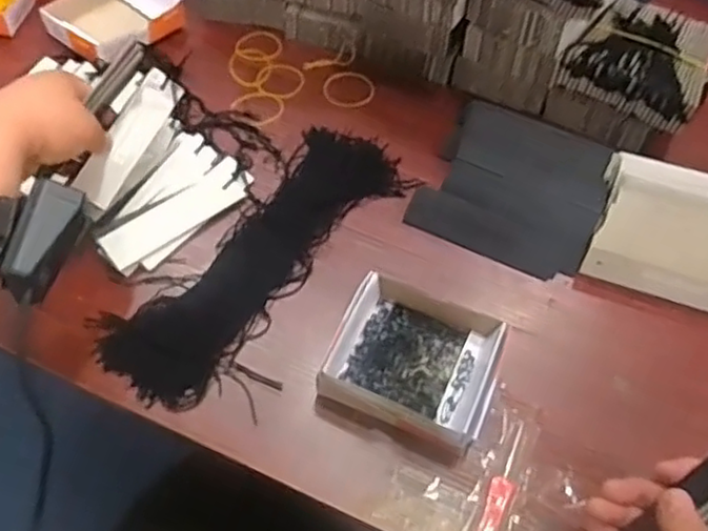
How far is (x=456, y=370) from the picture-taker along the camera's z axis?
53.0 centimetres

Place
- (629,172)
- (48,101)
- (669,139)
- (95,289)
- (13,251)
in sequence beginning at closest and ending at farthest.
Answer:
(13,251), (48,101), (95,289), (629,172), (669,139)

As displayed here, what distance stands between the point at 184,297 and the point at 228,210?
98 millimetres

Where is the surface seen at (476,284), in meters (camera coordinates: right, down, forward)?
(0.098, 0.015, 0.590)

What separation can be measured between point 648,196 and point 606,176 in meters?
0.040

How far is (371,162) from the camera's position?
0.642 meters

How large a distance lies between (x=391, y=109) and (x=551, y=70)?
179 millimetres

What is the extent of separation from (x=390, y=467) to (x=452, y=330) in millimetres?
118

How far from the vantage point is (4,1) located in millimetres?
739

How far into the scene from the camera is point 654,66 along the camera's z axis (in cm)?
63.2

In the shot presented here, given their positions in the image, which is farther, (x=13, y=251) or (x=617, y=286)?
(x=617, y=286)

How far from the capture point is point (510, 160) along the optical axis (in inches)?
25.05

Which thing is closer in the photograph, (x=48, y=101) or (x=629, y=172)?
(x=48, y=101)

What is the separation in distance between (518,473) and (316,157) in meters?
0.318

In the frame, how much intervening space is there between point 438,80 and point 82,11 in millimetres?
386

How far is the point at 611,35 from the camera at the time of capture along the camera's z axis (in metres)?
0.652

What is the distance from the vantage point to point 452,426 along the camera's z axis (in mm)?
500

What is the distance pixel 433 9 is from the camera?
651 millimetres

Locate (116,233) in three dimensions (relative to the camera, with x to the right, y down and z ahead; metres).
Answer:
(-0.191, -0.025, 0.563)

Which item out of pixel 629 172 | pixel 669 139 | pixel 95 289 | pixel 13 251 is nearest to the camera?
pixel 13 251

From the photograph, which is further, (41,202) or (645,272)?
(645,272)

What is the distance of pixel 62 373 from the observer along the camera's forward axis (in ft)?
1.671

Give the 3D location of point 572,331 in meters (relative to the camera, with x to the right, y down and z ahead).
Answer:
(0.171, 0.052, 0.576)
